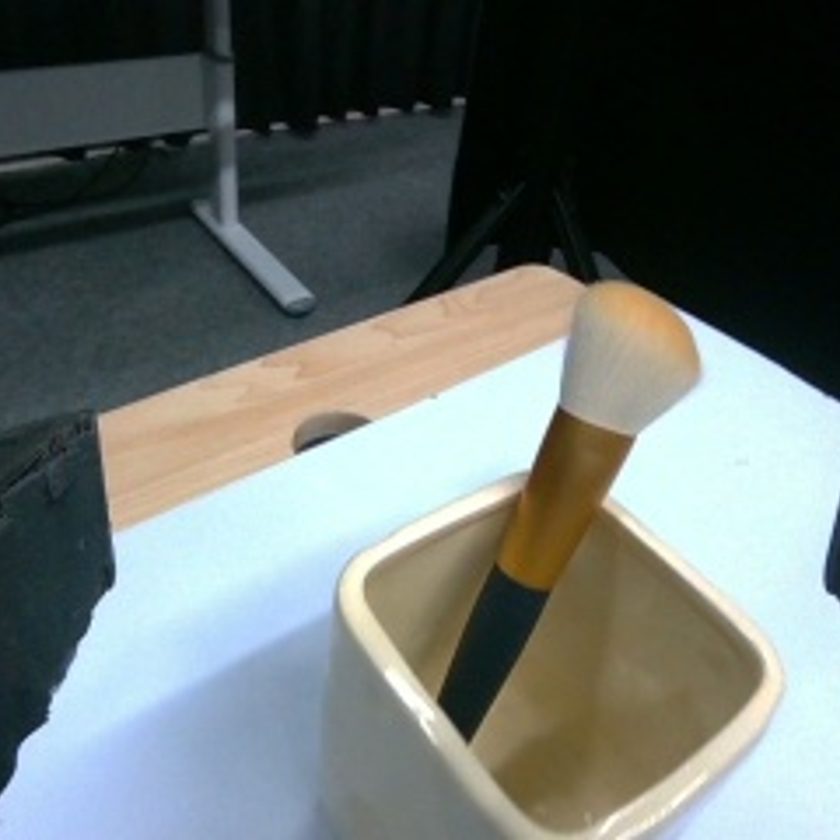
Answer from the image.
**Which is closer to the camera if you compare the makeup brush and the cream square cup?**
makeup brush

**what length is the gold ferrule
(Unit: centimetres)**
4.4

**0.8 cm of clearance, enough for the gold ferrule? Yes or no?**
No

